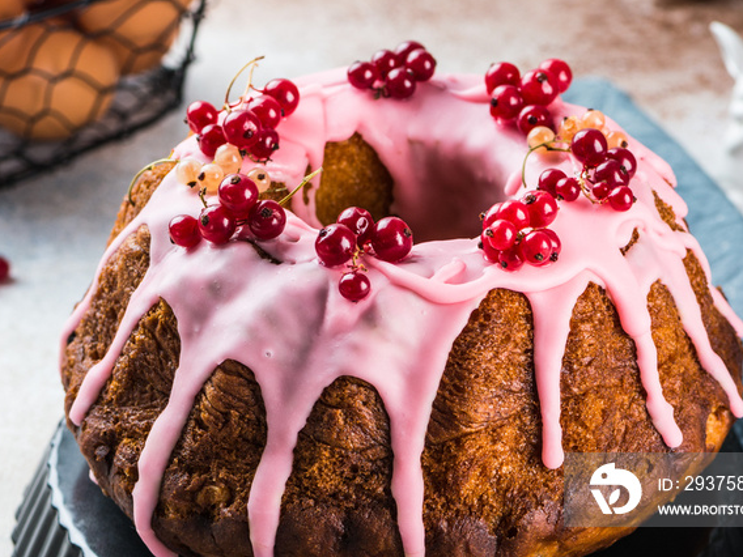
check: width of the currant cluster at (x=228, y=202) < 72 mm? Yes or no?
Answer:
Yes.
How far off is the brown egg at (x=55, y=84) from whoever took this picture? (in millimetres) Digits only.
Answer:
769
Depth reading at the baked golden crust? (in millimetres) Digits only.
Answer:
469
How far away from the viewer does the currant cluster at (x=228, y=202) sit? (in millimetres) Digits only.
Answer:
477
